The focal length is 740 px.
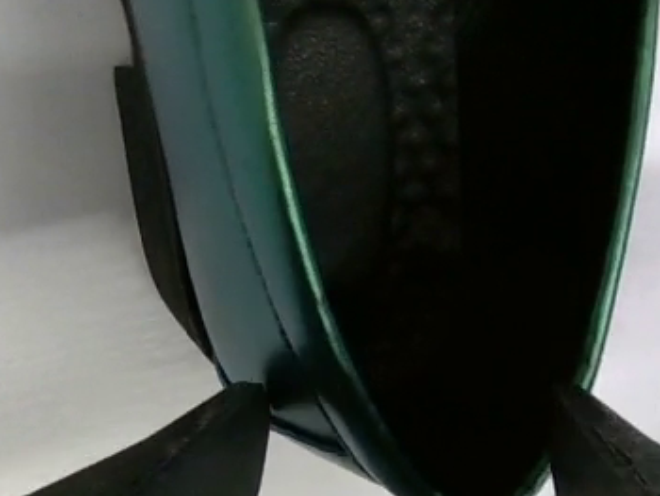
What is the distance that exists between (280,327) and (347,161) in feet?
0.22

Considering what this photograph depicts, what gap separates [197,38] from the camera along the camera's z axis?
4.28 inches

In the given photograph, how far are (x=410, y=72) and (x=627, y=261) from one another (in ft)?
0.54

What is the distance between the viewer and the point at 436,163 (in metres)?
0.19

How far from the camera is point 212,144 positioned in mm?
119

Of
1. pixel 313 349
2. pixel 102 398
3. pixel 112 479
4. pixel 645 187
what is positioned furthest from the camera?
pixel 645 187

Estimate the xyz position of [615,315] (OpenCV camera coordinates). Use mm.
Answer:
(124, 29, 307)

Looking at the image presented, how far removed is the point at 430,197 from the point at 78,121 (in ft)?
0.28

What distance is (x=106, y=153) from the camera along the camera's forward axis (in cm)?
18.6

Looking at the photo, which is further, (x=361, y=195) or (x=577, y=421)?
(x=361, y=195)

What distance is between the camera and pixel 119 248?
197mm

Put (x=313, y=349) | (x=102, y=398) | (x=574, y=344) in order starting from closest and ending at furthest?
(x=313, y=349)
(x=574, y=344)
(x=102, y=398)

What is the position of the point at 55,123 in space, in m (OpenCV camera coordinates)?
(-0.061, -0.027, 0.178)

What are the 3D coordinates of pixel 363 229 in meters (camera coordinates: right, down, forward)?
(0.009, -0.004, 0.185)

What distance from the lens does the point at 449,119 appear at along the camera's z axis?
0.18 meters

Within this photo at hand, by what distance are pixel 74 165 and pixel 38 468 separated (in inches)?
3.50

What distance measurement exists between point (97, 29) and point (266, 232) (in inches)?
3.42

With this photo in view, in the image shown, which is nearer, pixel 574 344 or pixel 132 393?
pixel 574 344

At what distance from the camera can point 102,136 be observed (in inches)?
7.24

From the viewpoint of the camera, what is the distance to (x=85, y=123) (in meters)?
0.18

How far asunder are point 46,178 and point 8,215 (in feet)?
0.04

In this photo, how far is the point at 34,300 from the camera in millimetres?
193

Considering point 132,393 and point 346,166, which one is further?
point 132,393
